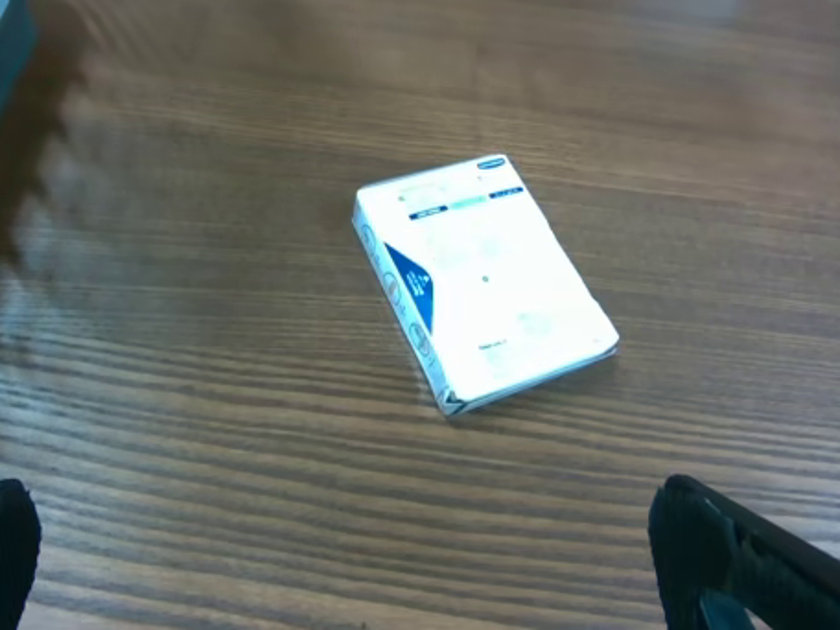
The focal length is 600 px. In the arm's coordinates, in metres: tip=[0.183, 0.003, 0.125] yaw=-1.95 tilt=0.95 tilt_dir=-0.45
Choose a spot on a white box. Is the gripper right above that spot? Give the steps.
White box: at (503, 319)
Spot straight below the gripper: (305, 572)
Gap right in the image ≈ 0.077 m
Gap up in the image ≈ 0.096 m
Image right, in the arm's axes = (cos(yaw), sin(yaw)) = (cos(-1.95), sin(-1.95)) = (-0.370, -0.929)
Image up, in the arm's axes = (-sin(yaw), cos(yaw)) = (0.929, -0.370)
Move = gap right * image right + gap up * image up = 0.077 * (-0.370, -0.929) + 0.096 * (0.929, -0.370) = (0.061, -0.107) m
New position = tip + move = (0.183, 0.003) + (0.061, -0.107) = (0.244, -0.104) m
Length of the move = sqrt(0.061^2 + (-0.107)^2) = 0.123 m
Lined up (within 0.02 m)? 0.123 >= 0.02, so no
